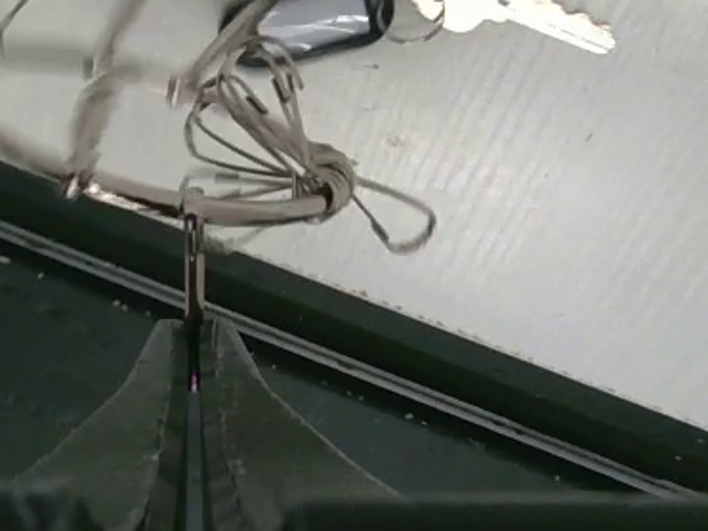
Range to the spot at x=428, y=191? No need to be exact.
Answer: about 25 cm
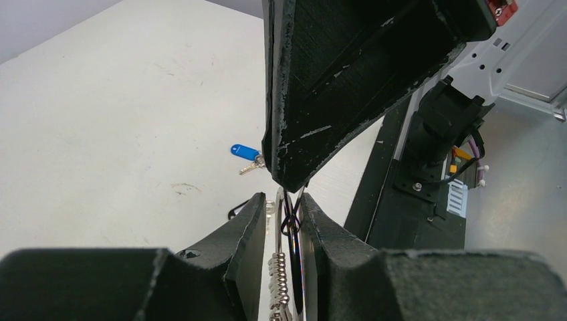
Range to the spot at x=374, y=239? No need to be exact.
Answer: about 41 cm
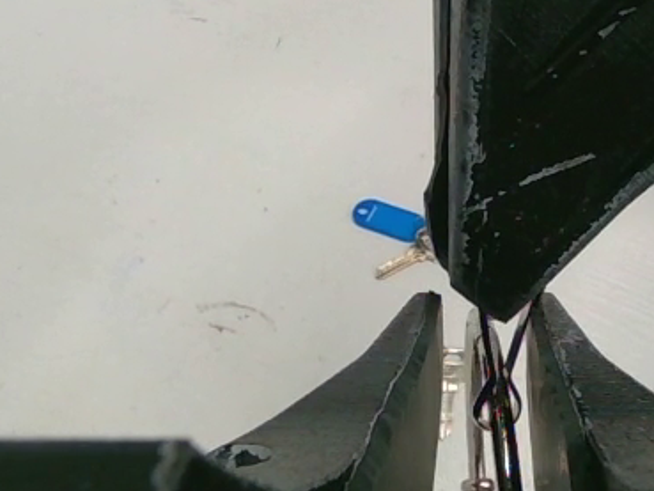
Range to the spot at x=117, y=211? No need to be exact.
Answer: about 51 cm
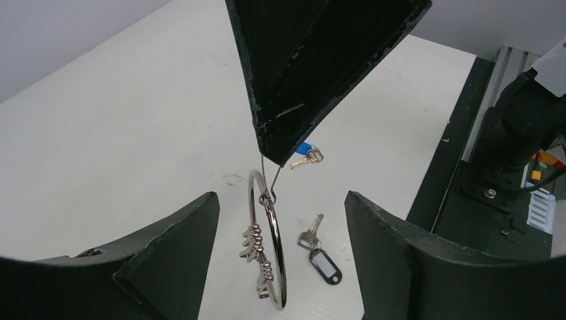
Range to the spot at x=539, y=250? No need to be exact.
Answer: about 36 cm
